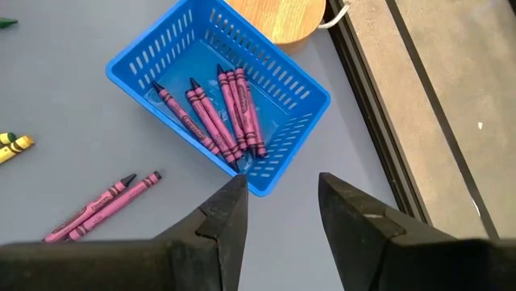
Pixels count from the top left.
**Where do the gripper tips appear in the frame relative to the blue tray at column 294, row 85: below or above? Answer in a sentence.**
The gripper tips appear below the blue tray at column 294, row 85 in the frame.

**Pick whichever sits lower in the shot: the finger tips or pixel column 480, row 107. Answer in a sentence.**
In the shot, the finger tips appear lower than pixel column 480, row 107.

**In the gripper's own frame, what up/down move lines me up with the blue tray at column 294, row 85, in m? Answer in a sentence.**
Go 0.021 meters up.

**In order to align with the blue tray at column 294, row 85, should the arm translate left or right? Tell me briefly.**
Right, judging by the image.

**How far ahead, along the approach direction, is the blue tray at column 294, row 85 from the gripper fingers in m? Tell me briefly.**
Around 0.156 meters forward.

